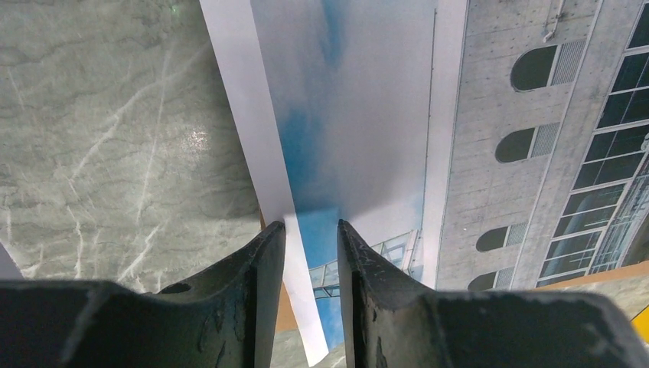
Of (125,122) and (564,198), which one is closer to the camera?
(125,122)

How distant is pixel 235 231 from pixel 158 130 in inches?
2.21

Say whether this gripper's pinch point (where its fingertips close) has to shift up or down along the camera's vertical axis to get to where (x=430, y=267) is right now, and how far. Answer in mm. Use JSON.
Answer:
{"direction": "down", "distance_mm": 29}

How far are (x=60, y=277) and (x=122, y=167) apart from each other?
6.9cm

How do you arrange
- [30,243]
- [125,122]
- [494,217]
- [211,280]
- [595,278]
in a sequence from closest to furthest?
[211,280], [125,122], [30,243], [494,217], [595,278]

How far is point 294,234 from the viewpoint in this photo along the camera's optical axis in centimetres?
15.6

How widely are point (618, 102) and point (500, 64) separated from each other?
0.07 meters

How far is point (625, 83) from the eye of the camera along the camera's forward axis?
0.14 meters

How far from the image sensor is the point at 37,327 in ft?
0.10

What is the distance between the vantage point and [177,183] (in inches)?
5.29

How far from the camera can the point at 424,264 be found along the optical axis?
18.7 cm

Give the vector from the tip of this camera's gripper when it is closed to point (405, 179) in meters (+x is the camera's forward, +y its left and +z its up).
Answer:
(0.003, -0.044, 0.021)

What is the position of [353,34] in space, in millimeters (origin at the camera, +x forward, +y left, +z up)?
(114, -10, 52)

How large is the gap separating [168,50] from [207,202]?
0.06m

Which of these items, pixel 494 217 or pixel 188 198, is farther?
pixel 494 217

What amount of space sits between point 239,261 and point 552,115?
147mm

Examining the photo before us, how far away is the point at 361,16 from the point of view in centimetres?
11.1

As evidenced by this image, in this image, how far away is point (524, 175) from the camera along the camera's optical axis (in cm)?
16.4

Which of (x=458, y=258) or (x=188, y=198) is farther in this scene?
(x=458, y=258)

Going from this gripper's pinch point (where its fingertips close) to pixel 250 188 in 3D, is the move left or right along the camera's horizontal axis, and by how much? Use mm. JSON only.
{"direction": "left", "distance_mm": 25}

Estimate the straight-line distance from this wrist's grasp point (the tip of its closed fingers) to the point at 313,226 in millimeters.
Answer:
7

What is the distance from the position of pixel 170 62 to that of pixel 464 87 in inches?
4.33

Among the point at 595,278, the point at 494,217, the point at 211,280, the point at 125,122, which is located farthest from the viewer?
the point at 595,278

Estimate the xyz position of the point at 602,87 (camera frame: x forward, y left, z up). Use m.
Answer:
(0.143, -0.122, 0.043)

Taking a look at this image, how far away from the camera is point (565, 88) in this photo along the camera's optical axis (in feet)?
0.46

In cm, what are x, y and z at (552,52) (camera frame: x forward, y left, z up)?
(13.0, -9.1, 5.3)

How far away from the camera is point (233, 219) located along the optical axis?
15.0 cm
